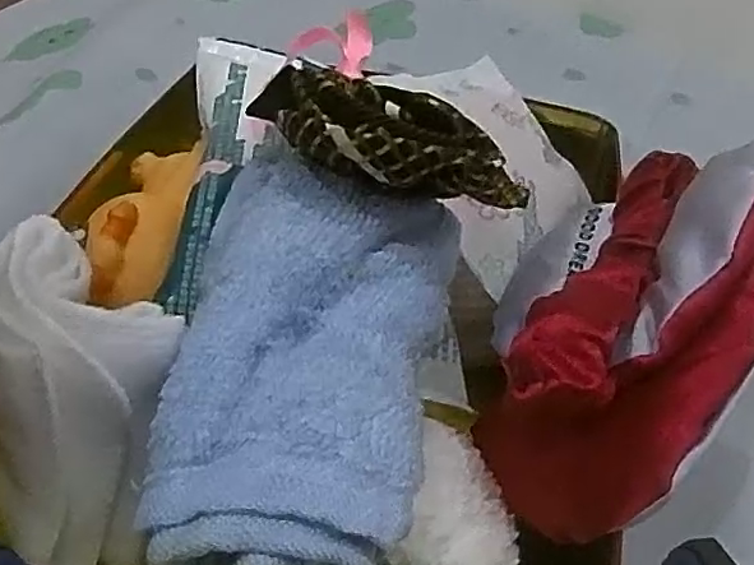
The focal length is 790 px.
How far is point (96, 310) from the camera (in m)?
0.163
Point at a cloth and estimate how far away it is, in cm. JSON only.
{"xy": [281, 478], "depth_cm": 14.3}
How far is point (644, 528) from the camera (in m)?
0.210
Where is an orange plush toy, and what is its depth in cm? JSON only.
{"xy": [132, 236], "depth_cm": 22.4}
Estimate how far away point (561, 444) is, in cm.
15.4
